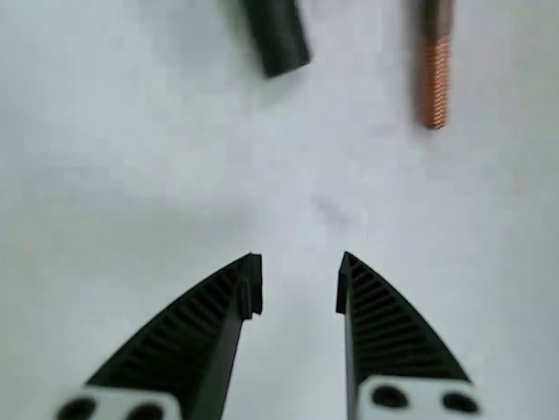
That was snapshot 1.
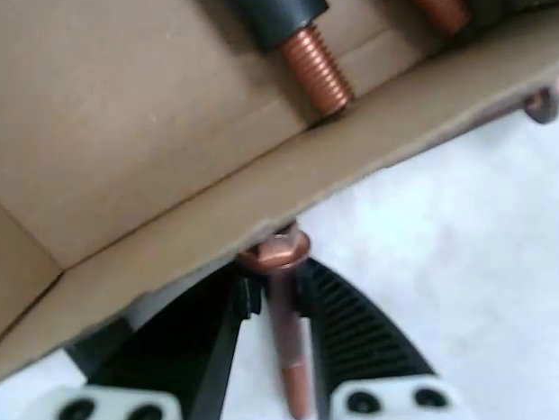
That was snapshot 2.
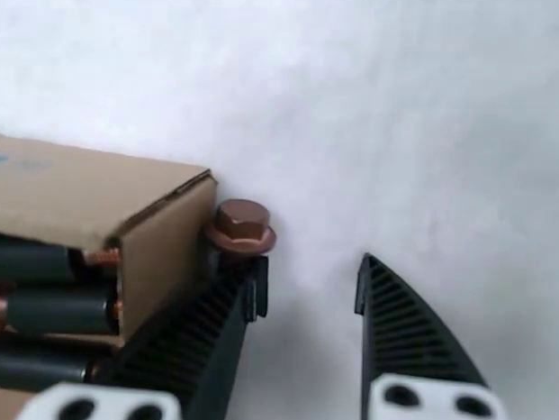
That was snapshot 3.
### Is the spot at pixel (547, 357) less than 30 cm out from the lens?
yes

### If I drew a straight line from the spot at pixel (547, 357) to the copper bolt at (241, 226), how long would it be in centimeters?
10.6

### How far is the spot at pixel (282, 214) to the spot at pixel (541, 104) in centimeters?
7.9

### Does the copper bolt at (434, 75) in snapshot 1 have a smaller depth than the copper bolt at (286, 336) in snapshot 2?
no

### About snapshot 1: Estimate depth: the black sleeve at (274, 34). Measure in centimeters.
13.8

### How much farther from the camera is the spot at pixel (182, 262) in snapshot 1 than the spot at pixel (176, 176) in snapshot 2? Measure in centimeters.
6.4

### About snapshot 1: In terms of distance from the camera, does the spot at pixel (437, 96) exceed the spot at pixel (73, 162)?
no

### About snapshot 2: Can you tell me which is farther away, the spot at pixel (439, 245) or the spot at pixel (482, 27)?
spot at pixel (439, 245)

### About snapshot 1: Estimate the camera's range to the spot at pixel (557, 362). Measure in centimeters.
18.3

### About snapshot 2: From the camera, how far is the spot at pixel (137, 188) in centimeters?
11.9

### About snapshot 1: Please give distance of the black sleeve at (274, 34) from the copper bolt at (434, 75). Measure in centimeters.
5.9

